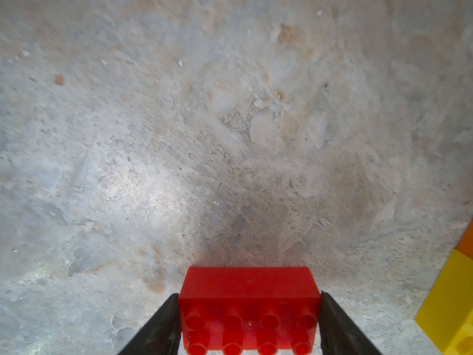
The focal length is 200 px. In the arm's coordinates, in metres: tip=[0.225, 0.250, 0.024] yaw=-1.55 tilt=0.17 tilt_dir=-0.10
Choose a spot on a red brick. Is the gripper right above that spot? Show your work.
Red brick: pixel (248, 283)
Spot straight below the gripper: (249, 300)
Offset right in the picture: about -0.001 m
Offset up in the picture: about 0.010 m
Picture right, in the arm's axes = (cos(yaw), sin(yaw)) = (cos(-1.55), sin(-1.55)) = (0.021, -1.000)
Picture up, in the arm's axes = (-sin(yaw), cos(yaw)) = (1.000, 0.021)
Move = offset right * picture right + offset up * picture up = -0.001 * (0.021, -1.000) + 0.010 * (1.000, 0.021) = (0.010, 0.001) m
Target = tip + move = (0.225, 0.250) + (0.010, 0.001) = (0.235, 0.251) m
Distance to move = sqrt(0.010^2 + 0.001^2) = 0.010 m
Lined up (within 0.02 m)? 0.010 < 0.02, so yes
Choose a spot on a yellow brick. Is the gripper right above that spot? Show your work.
Yellow brick: pixel (463, 307)
Spot straight below the gripper: (249, 300)
Offset right in the picture: about 0.103 m
Offset up in the picture: about -0.002 m
Picture right, in the arm's axes = (cos(yaw), sin(yaw)) = (cos(-1.55), sin(-1.55)) = (0.021, -1.000)
Picture up, in the arm's axes = (-sin(yaw), cos(yaw)) = (1.000, 0.021)
Move = offset right * picture right + offset up * picture up = 0.103 * (0.021, -1.000) + (-0.002) * (1.000, 0.021) = (0.000, -0.103) m
Target = tip + move = (0.225, 0.250) + (0.000, -0.103) = (0.225, 0.147) m
Distance to move = sqrt(0.000^2 + (-0.103)^2) = 0.103 m
Lined up (within 0.02 m)? 0.103 >= 0.02, so no
